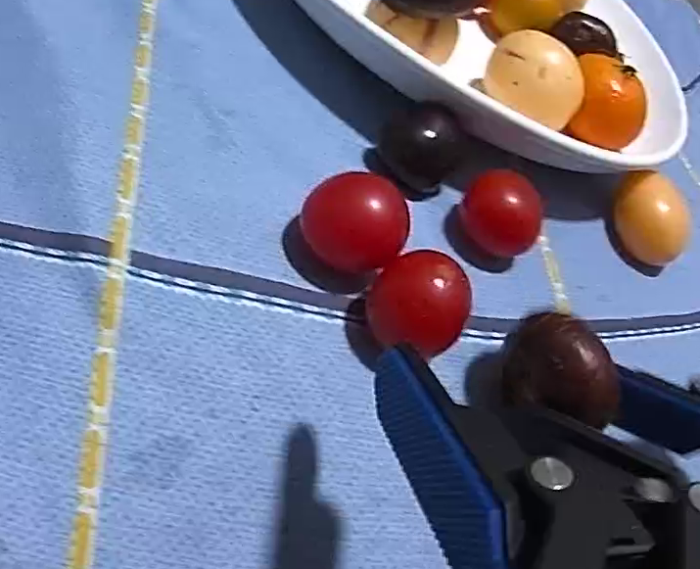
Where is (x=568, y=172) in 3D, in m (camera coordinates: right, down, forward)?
(0.103, -0.046, 0.263)

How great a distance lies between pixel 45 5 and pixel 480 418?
21.4 cm

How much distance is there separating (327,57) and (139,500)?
0.612 feet

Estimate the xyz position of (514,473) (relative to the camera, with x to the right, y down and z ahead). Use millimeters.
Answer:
(26, 28, 85)

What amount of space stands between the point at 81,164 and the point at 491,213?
0.436 ft

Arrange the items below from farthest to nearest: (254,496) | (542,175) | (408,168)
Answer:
(542,175)
(408,168)
(254,496)

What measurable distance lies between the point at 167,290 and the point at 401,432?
3.17 inches

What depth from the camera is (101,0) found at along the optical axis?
0.682ft

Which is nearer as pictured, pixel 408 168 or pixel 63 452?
pixel 63 452

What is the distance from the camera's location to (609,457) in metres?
0.14

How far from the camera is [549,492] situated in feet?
0.26

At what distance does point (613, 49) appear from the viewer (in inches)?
10.29

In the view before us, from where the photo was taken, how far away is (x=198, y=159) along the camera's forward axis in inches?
7.28

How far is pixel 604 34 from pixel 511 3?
0.166 ft

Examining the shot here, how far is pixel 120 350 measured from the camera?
14.5cm

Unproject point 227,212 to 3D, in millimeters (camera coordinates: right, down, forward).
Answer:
(-37, -22, 179)

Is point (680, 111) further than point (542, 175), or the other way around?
point (680, 111)

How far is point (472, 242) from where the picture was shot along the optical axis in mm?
215

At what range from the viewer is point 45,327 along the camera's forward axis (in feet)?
0.46

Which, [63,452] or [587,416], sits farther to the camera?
[587,416]

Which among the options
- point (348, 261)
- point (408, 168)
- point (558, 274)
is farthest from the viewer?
point (558, 274)

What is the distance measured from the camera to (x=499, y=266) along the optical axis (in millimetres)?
215

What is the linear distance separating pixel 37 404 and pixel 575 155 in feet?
0.64
